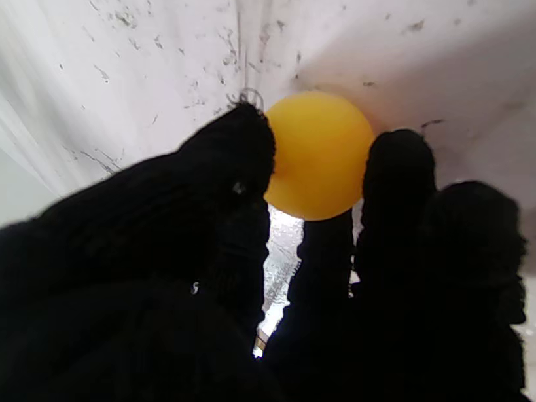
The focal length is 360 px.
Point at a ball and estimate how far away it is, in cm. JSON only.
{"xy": [321, 127], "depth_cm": 10.8}
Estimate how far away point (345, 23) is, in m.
0.10
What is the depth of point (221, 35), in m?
0.12
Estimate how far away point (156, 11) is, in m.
0.14
